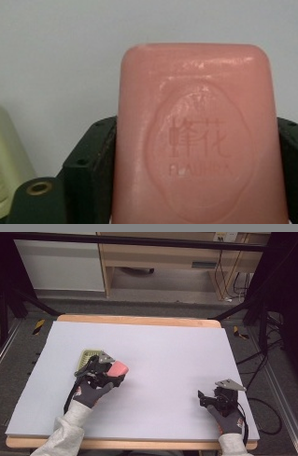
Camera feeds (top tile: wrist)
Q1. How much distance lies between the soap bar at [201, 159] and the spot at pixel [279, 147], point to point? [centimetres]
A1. Roughly 2.5 centimeters.

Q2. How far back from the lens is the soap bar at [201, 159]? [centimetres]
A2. Roughly 7.1 centimeters.

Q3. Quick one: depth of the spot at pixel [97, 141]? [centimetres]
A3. Roughly 7.8 centimeters.

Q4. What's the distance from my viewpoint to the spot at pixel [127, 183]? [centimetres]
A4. Roughly 7.3 centimeters.

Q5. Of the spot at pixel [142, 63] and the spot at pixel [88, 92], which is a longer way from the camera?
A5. The spot at pixel [88, 92].

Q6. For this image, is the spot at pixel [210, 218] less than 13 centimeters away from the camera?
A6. Yes.

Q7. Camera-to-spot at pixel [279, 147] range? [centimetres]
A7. Roughly 7.8 centimeters.

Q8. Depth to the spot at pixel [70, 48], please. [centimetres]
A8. Roughly 22.7 centimeters.

